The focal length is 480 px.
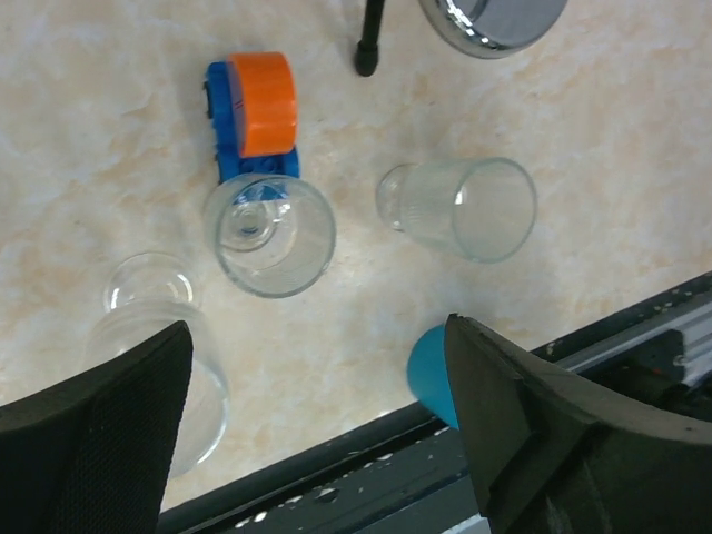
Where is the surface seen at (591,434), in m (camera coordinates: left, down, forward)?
(-0.034, 0.024, 0.072)

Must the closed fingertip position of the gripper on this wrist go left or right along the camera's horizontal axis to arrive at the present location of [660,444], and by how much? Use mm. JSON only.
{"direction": "right", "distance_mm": 45}

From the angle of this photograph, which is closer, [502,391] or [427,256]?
[502,391]

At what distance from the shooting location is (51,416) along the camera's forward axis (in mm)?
71

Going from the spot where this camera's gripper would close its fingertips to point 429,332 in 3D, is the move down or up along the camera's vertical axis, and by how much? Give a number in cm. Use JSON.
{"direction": "down", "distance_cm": 4.1}

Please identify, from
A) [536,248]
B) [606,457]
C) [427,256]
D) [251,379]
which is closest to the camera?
[606,457]

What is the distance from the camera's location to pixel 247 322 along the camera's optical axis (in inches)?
14.96

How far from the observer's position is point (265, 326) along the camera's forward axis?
0.387m

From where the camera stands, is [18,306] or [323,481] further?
[323,481]

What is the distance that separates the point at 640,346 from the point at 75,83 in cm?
60.6

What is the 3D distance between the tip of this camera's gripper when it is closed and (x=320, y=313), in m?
0.256

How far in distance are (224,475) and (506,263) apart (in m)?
0.320

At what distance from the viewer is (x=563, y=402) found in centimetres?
8.5

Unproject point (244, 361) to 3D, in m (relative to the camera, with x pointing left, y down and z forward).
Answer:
(0.091, 0.076, 0.386)

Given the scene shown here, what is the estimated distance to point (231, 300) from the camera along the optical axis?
371 millimetres

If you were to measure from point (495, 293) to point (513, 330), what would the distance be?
0.161 feet

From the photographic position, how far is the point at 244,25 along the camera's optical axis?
13.13 inches

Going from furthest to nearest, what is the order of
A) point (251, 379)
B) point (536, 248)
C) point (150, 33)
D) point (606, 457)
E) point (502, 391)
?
point (536, 248), point (251, 379), point (150, 33), point (502, 391), point (606, 457)

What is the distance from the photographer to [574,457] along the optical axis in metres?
0.076

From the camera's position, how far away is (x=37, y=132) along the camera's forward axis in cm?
29.7

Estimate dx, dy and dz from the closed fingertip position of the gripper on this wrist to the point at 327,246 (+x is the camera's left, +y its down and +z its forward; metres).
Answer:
(0.007, -0.031, 0.122)

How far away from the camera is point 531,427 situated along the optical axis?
0.091m

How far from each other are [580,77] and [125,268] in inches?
16.98

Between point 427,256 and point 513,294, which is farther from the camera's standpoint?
point 513,294

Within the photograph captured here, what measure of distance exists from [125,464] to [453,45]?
39.8 cm

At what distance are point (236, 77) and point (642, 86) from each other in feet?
1.368

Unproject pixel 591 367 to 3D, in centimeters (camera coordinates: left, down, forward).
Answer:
(-25.6, 11.0, 54.0)
